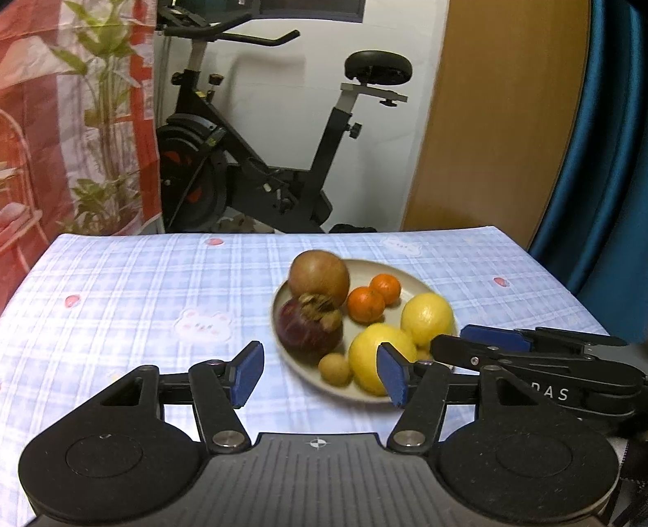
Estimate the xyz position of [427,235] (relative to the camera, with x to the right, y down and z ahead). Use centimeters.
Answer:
(18.2, -5.0, 51.6)

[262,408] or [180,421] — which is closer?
[180,421]

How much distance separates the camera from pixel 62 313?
25.8cm

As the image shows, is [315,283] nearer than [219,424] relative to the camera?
No

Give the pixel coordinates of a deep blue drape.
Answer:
(603,141)

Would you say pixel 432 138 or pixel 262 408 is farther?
pixel 432 138

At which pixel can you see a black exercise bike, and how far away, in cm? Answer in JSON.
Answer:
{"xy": [258, 170], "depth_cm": 78.8}

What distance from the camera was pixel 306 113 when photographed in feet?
3.62

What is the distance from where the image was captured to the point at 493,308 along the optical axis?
0.36 metres

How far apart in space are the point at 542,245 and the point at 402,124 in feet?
2.38

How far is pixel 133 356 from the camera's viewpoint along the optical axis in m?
0.24

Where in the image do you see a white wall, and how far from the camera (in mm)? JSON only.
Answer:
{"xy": [389, 30], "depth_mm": 855}

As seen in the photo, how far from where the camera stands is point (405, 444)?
5.7 cm

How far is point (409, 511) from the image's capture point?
3.8cm

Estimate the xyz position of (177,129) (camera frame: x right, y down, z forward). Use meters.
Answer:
(-0.522, -0.488, 0.932)

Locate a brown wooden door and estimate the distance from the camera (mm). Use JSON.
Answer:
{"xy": [496, 120], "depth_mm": 476}

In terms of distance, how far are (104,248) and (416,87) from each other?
1102mm

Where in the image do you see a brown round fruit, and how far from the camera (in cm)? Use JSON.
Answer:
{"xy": [318, 273], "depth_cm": 28.8}

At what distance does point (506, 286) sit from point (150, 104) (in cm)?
109.4

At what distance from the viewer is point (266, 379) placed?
0.25 meters

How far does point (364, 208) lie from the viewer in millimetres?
1274

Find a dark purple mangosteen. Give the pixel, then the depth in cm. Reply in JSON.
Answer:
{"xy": [307, 331], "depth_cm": 24.4}

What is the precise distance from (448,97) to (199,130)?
0.81 m
